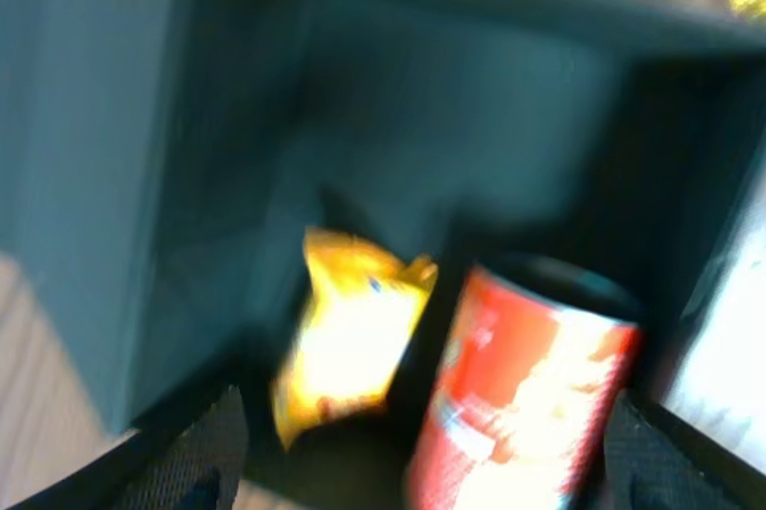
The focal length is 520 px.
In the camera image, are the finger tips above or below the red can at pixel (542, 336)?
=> below
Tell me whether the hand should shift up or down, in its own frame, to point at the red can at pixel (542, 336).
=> down
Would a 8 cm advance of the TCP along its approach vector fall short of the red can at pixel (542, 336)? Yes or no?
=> no
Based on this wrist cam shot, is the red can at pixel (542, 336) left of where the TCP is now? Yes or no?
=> no
